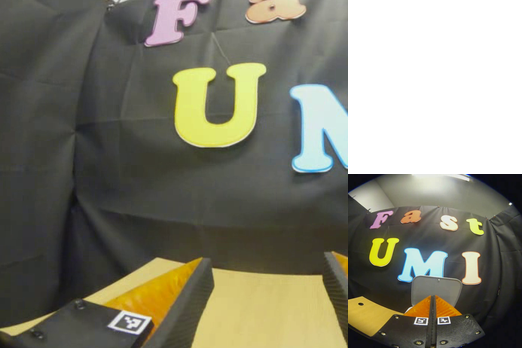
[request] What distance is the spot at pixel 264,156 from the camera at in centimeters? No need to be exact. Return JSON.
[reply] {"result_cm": 73}
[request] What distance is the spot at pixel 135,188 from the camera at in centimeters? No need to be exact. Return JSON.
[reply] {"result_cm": 96}
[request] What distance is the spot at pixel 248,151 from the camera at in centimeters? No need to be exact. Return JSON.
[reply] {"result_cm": 76}
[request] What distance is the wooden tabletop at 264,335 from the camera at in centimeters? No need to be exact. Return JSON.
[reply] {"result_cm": 42}
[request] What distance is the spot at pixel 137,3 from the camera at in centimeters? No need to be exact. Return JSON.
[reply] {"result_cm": 99}
